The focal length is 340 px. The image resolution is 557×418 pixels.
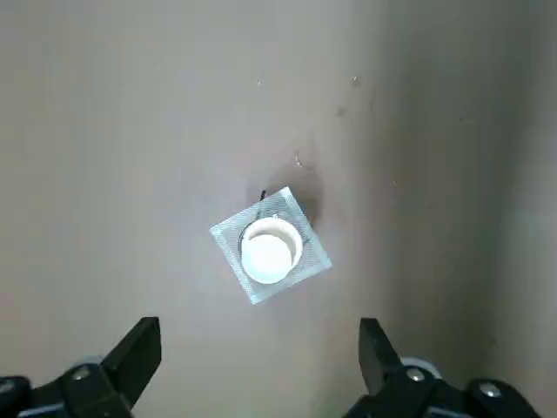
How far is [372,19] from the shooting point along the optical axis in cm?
52.9

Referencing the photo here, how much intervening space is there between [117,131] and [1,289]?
1.332 feet

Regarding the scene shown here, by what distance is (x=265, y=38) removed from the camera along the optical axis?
54.6 cm

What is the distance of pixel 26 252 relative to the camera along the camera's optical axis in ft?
2.122

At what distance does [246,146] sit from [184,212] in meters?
0.162

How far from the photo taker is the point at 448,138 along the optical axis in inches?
21.69

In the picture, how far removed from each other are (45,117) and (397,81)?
61.0 centimetres

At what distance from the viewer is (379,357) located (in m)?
0.106

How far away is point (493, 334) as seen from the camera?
0.606 metres

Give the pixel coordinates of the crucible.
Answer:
[269, 251]

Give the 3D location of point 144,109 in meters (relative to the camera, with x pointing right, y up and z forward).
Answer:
(-0.233, 0.181, 0.580)

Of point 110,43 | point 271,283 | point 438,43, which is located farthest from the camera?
point 110,43

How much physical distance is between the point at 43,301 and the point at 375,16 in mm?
799

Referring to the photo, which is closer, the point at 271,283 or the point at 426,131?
the point at 271,283

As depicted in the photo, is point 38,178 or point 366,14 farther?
point 38,178

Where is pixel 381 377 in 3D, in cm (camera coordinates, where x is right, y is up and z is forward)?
(3.2, -5.1, 10.5)

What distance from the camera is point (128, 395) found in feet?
0.378

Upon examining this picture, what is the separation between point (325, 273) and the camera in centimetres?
60.9
